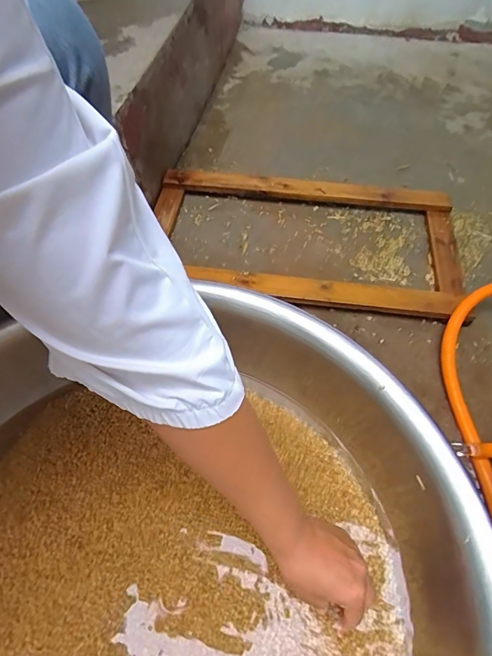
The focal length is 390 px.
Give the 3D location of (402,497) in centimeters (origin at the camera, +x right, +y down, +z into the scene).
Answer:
(20.4, 22.1, 49.6)

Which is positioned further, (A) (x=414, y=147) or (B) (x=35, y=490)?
(A) (x=414, y=147)

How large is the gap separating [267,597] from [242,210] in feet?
2.343

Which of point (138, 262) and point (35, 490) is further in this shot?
point (35, 490)

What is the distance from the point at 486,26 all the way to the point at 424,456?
5.346 ft

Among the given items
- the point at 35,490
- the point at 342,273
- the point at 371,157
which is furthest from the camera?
the point at 371,157

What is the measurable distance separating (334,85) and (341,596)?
1.271 m

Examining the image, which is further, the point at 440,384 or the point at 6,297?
the point at 440,384

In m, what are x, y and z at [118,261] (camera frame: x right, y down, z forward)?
(-0.067, -0.035, 0.210)

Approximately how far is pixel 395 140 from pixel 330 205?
39.5 cm

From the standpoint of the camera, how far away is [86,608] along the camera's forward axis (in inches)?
16.18

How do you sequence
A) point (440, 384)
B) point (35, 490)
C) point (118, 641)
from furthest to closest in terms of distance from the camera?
point (440, 384) → point (35, 490) → point (118, 641)

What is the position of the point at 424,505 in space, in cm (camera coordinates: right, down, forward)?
(22.5, 22.4, 48.1)

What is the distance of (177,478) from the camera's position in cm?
48.7

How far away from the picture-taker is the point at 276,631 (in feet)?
1.284

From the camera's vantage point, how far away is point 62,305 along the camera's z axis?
8.25 inches

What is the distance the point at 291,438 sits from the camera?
51.6 centimetres

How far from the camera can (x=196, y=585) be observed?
42.4 centimetres

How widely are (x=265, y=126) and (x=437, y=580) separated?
3.433ft

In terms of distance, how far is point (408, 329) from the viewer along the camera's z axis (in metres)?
0.692

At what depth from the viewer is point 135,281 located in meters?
0.223

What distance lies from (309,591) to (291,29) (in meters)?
1.516

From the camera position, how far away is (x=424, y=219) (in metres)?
0.855
